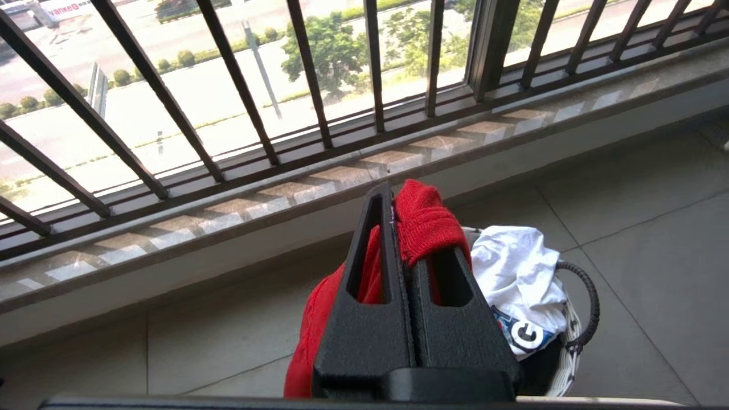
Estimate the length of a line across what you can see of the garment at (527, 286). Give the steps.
Real size ~ 21.8 cm
Edge pixels: (497, 226), (553, 337)
Size in the image = sqrt((553 - 497)**2 + (337 - 226)**2) = 124 px
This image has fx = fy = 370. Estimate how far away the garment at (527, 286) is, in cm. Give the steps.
Depth = focal length * real size / size in the image = 370 * 21.8 / 124 = 65.0 cm
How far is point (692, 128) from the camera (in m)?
1.256
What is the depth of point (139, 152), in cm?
78.8
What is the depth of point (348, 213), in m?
0.990
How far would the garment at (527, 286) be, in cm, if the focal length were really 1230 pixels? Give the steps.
Depth = focal length * real size / size in the image = 1230 * 21.8 / 124 = 216.2 cm
